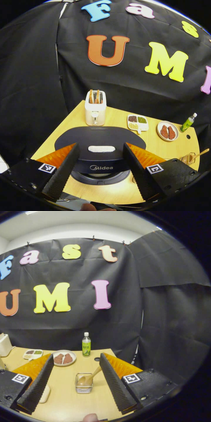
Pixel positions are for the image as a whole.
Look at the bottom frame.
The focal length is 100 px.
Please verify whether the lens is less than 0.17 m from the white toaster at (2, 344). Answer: nope
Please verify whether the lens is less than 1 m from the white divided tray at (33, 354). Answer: yep
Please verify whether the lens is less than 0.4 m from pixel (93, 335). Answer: nope
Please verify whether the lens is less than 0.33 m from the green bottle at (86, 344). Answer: nope
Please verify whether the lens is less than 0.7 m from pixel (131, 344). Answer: nope
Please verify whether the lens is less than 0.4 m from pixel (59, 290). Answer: nope
